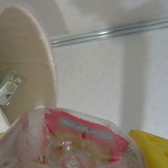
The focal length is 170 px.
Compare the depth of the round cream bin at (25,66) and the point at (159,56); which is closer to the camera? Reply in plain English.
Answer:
It looks like the round cream bin at (25,66) is nearer.
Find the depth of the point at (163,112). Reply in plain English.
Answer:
That's 70.9cm.
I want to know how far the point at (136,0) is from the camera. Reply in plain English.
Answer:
58.5cm or so.
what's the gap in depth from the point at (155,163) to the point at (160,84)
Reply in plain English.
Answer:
The point at (160,84) is farther by 66.3cm.
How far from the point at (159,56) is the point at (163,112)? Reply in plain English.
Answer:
My estimate is 23.7cm.
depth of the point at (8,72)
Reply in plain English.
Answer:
40.0cm or so.
